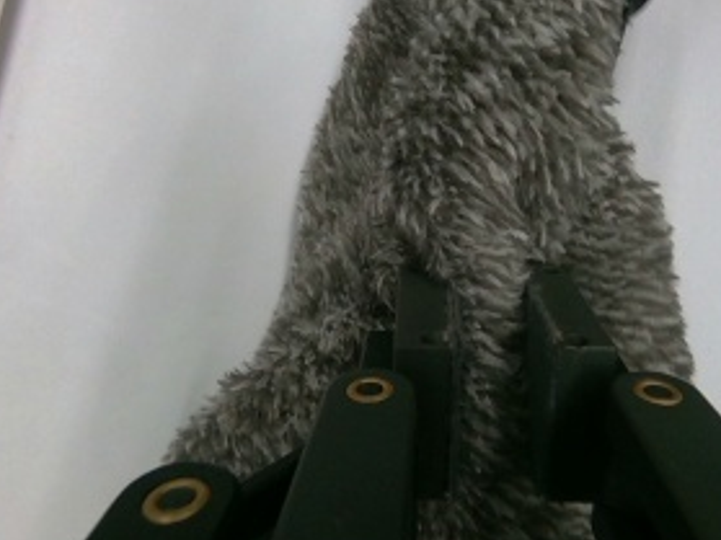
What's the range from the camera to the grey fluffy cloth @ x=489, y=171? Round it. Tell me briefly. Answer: 4 in from the camera.
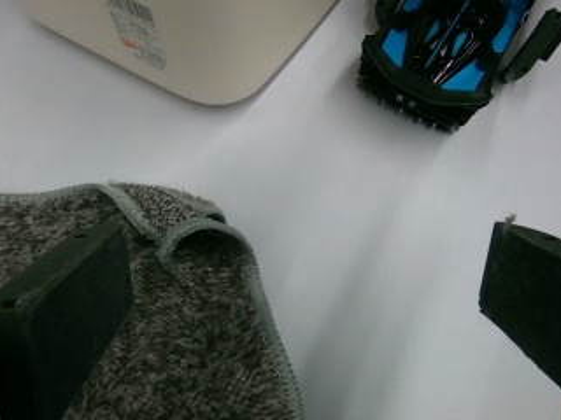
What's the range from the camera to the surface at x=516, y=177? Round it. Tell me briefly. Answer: 8 in from the camera.
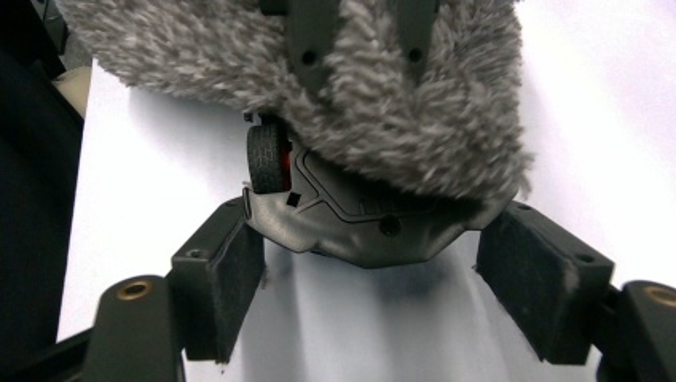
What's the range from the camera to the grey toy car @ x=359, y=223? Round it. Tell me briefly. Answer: 3 in from the camera.
